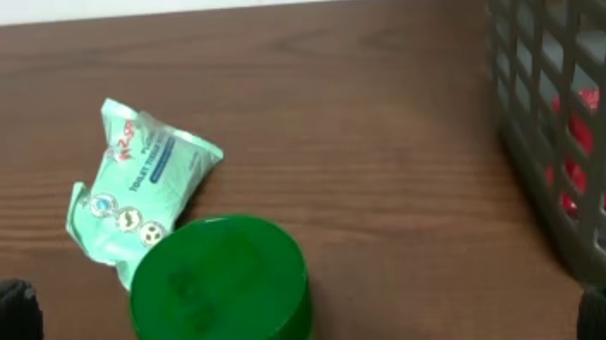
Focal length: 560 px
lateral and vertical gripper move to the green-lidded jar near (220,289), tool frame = left 3.0 centimeters, down 7.4 centimeters
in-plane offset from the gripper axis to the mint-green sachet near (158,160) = left 8.8 centimeters, down 10.0 centimeters
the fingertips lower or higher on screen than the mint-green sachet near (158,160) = lower
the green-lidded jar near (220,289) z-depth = 20.3 centimeters
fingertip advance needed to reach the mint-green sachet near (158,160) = 22.0 centimeters
